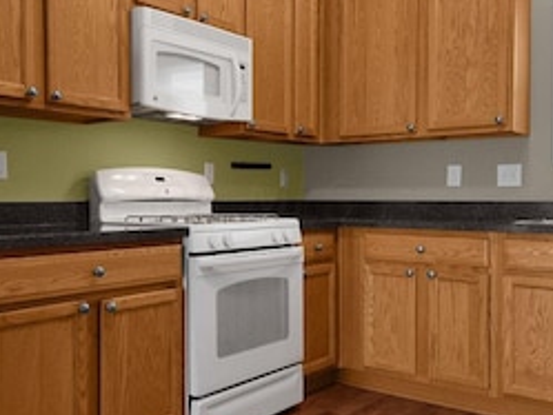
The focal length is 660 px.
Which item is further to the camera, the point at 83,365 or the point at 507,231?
the point at 507,231

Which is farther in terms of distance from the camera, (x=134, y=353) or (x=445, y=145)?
(x=445, y=145)

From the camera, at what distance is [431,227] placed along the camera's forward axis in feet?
10.9

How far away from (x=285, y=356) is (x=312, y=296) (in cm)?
42

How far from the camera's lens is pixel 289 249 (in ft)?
10.4

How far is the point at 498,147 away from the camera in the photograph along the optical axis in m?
3.69

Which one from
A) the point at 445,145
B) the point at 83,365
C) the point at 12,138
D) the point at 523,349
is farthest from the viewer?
the point at 445,145

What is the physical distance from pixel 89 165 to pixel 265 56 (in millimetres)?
1189

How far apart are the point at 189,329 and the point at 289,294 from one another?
2.27 feet

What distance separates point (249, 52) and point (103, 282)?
1604 mm

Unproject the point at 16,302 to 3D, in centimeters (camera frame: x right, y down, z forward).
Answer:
(-82, 30, 199)

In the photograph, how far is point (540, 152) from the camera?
356 cm

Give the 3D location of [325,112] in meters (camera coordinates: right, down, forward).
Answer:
(0.28, -0.58, 4.03)

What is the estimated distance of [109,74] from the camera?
8.67 feet

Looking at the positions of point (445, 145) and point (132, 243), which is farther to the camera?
point (445, 145)

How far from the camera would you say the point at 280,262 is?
122 inches

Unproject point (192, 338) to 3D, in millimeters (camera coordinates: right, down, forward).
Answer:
(-352, 528, 2630)

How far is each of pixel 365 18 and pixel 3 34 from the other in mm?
2223

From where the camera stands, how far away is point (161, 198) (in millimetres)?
3124

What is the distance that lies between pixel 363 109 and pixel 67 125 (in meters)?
1.75

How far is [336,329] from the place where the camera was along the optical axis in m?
3.63

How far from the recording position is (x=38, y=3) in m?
2.36

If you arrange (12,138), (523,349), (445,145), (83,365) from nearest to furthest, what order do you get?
(83,365) → (12,138) → (523,349) → (445,145)
